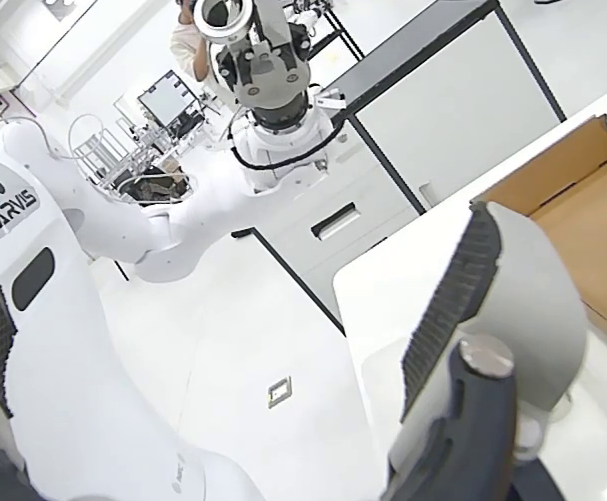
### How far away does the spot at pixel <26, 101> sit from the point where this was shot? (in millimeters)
5490

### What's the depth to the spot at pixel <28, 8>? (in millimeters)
5375

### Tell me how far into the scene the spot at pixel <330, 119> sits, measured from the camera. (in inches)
21.1

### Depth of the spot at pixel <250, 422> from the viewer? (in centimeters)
201.2

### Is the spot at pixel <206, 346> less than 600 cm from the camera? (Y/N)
Y

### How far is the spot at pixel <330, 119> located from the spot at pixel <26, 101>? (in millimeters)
6284

